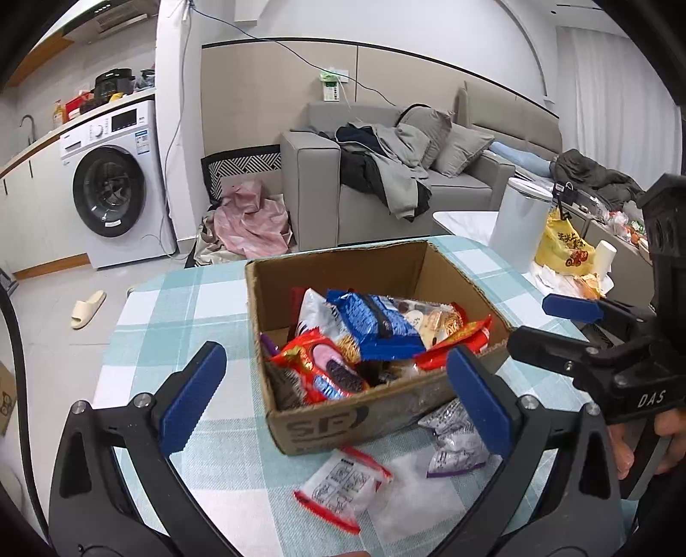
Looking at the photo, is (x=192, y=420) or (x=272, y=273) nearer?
(x=192, y=420)

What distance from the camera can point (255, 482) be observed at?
21.3cm

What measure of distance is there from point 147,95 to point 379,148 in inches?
66.39

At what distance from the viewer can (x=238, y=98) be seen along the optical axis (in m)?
1.903

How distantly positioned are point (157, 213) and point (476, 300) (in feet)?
6.569

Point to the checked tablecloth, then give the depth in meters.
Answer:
(172, 309), 0.432 meters

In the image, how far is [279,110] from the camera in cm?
205.5

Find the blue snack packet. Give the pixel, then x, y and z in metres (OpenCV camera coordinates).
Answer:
(371, 324), at (0.032, 0.051, 0.240)

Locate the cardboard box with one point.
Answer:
(365, 416)

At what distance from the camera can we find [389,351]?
23.2 cm

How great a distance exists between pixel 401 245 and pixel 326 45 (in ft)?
8.022

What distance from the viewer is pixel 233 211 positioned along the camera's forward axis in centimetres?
207.8

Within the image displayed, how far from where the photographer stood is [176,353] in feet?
1.149

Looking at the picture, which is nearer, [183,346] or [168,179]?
[183,346]

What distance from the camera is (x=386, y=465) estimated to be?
239 millimetres

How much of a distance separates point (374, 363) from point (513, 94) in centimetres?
374.3

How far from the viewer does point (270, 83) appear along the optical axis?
74.42 inches

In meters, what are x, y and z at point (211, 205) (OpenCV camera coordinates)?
(-1.224, -0.620, 2.319)

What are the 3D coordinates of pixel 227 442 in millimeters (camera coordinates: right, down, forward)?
(-133, 210, 249)

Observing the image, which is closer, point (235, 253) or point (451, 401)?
point (451, 401)
